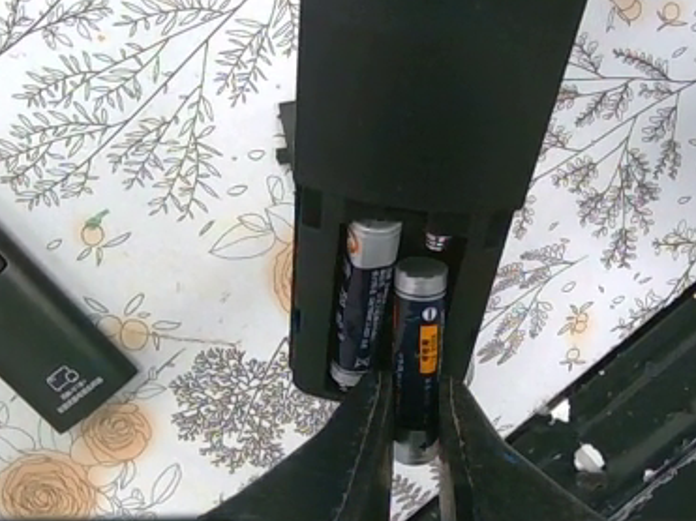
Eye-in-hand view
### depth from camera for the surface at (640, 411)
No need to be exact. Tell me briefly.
The camera is separated from the surface at (640, 411) by 0.32 meters.

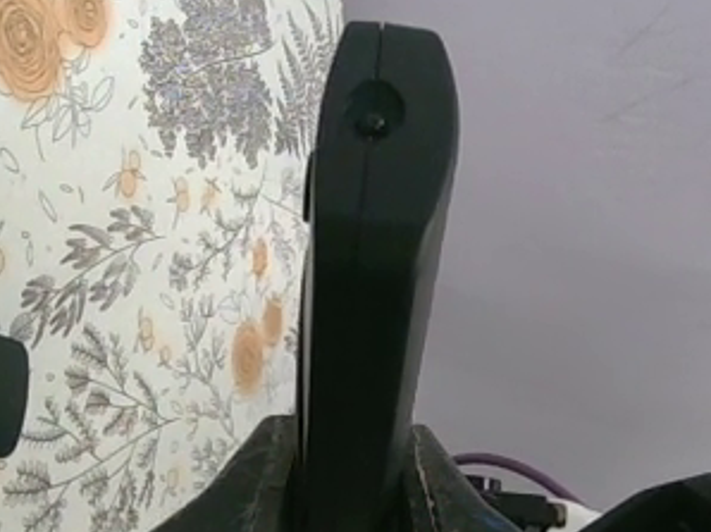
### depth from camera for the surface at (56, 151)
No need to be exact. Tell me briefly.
The camera is separated from the surface at (56, 151) by 0.33 meters.

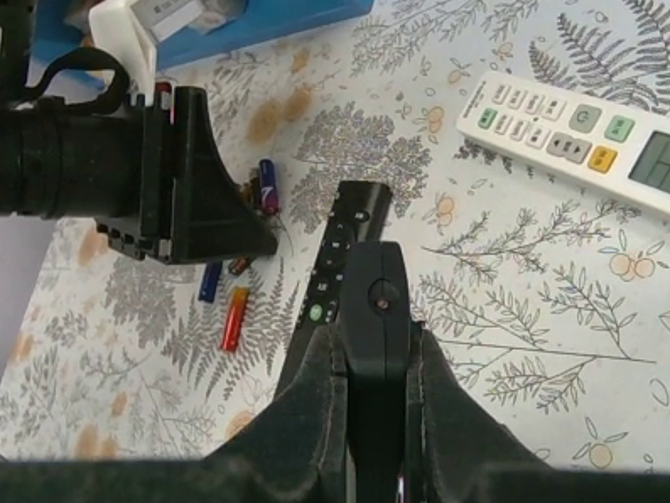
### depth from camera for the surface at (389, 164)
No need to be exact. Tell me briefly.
The camera is separated from the surface at (389, 164) by 0.39 meters.

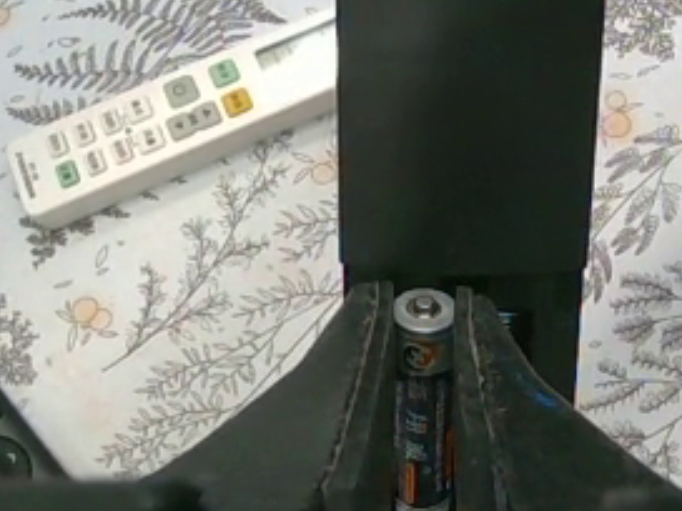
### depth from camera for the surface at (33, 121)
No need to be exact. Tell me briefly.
The camera is separated from the surface at (33, 121) by 0.41 meters.

